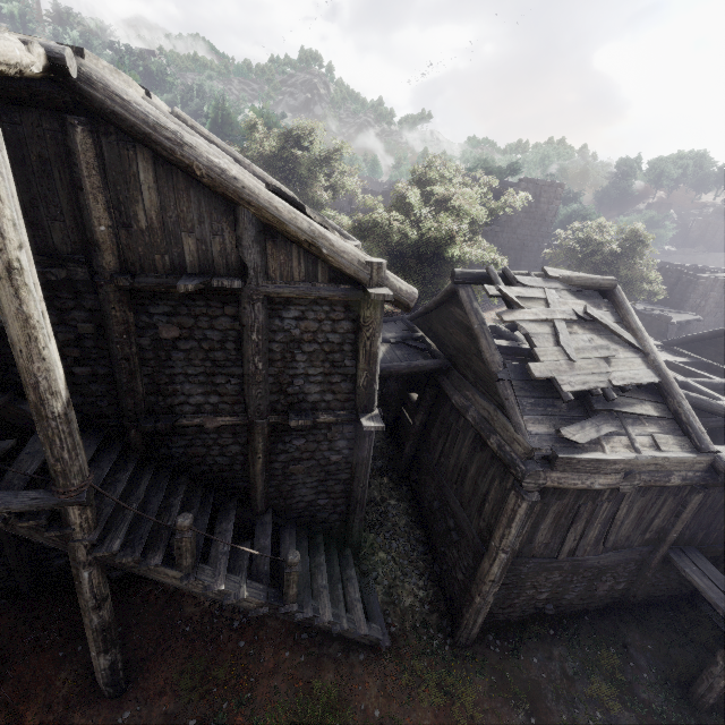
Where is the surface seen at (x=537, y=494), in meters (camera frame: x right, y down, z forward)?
(3.72, 2.80, 7.70)

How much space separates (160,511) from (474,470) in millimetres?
7143

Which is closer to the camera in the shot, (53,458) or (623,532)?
(53,458)

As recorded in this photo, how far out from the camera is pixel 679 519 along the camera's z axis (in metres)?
9.13

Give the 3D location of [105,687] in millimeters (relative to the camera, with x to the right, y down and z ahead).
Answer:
(-4999, 6323, 7062)

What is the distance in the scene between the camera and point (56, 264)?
6.04m

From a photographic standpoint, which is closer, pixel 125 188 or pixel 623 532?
pixel 125 188

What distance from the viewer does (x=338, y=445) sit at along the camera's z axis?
345 inches

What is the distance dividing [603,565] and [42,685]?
12.7m

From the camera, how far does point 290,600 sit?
745cm

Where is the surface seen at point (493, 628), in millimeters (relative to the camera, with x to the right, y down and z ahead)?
(3392, 6887, 9398)

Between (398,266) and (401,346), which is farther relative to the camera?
(398,266)

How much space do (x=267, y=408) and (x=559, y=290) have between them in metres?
8.63

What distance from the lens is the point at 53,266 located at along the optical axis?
19.6 ft

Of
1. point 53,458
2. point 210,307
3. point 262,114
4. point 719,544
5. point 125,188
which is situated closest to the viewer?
point 53,458

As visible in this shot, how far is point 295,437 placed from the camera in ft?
27.6

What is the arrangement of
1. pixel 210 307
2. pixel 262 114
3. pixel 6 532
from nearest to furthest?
pixel 210 307
pixel 6 532
pixel 262 114

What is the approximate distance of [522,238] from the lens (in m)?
29.9

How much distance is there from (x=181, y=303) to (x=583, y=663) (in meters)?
12.6

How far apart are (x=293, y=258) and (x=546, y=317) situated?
254 inches

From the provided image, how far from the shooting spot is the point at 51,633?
7973 mm

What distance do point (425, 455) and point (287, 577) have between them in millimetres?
6014

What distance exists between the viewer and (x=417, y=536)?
11281mm
